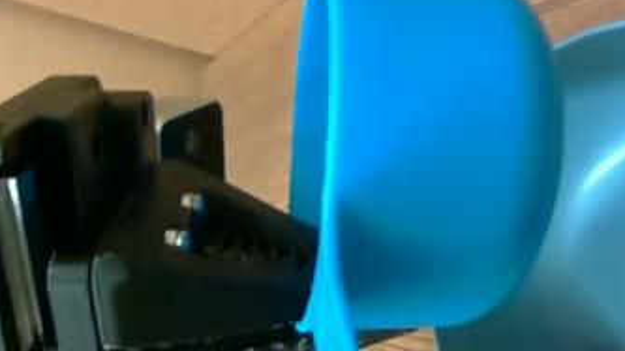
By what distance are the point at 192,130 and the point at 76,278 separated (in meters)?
0.09

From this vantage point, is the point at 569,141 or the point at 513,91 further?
the point at 569,141

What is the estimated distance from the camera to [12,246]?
0.386 ft

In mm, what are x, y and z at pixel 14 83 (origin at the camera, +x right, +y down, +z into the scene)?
(-392, -121, 773)

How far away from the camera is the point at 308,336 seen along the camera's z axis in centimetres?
14.1

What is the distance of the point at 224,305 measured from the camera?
12.8 centimetres

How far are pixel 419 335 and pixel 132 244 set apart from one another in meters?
0.34

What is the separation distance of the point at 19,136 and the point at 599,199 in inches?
9.83

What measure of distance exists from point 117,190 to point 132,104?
0.074ft

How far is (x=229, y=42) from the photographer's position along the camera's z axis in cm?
85.4

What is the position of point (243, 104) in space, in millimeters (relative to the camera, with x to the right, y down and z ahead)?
(-91, -91, 788)

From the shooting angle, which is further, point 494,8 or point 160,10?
point 160,10

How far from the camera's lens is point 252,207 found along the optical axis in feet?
0.51

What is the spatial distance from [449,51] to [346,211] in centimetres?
3.5

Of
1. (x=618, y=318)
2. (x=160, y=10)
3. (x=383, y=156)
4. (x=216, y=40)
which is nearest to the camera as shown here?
(x=383, y=156)

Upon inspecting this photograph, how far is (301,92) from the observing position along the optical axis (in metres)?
0.19

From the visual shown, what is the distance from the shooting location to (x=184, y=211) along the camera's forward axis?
0.14 metres

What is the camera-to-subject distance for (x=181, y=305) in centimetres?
12.3

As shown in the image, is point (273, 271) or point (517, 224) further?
point (273, 271)

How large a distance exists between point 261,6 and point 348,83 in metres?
0.67

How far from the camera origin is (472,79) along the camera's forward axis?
0.360 ft

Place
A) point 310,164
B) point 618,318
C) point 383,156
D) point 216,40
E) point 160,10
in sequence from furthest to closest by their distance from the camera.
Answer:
1. point 216,40
2. point 160,10
3. point 618,318
4. point 310,164
5. point 383,156

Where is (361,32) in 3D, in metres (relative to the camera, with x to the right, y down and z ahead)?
(0.008, -0.025, 0.110)
